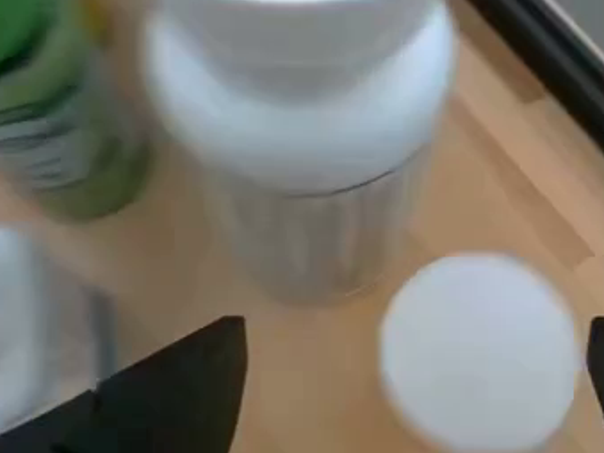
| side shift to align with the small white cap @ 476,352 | 1.3 cm to the right |
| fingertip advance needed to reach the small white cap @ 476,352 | 1.5 cm |
